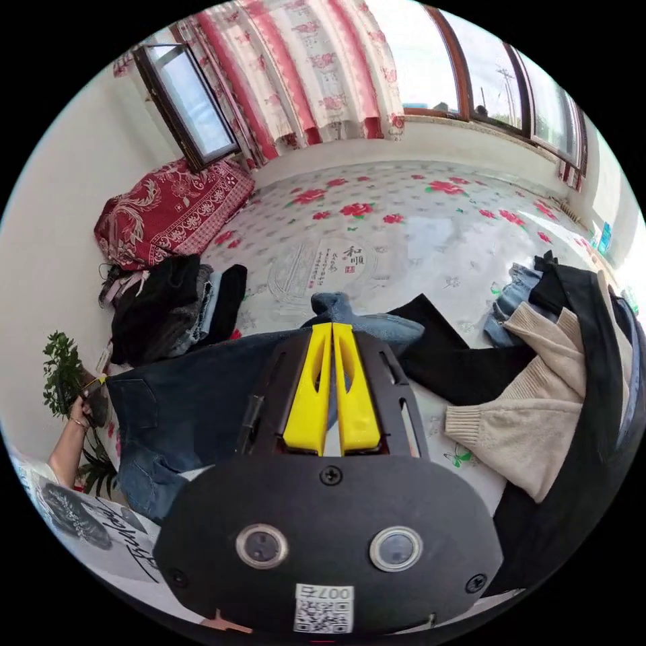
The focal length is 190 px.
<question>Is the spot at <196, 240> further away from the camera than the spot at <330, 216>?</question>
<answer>yes</answer>
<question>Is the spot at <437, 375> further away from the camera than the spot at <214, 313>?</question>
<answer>no</answer>
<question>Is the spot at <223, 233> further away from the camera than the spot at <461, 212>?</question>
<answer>yes</answer>
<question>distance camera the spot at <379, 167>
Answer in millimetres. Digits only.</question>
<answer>1447</answer>
